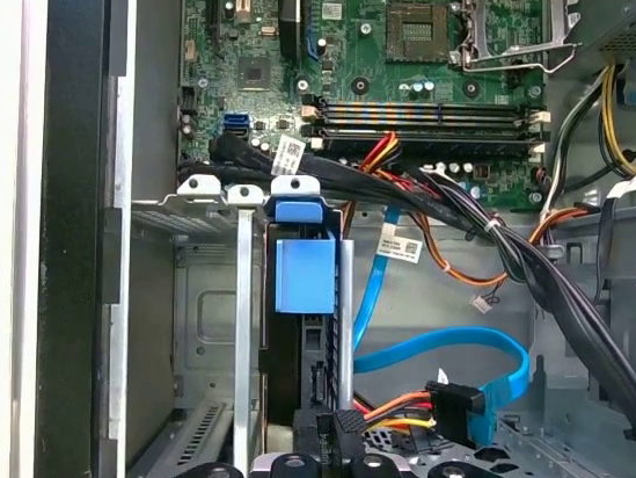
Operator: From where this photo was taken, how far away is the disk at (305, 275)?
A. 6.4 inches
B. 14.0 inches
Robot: A.
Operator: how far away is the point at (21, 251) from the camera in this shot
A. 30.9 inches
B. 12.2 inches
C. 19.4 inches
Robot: B.
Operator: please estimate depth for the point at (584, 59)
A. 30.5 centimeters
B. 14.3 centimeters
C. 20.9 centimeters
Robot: A.
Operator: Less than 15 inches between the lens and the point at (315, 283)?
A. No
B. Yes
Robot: B.
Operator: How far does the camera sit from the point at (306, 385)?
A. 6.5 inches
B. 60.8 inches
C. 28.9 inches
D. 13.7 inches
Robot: A.
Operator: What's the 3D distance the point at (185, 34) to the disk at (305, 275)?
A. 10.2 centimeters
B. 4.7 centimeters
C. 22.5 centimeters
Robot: C.
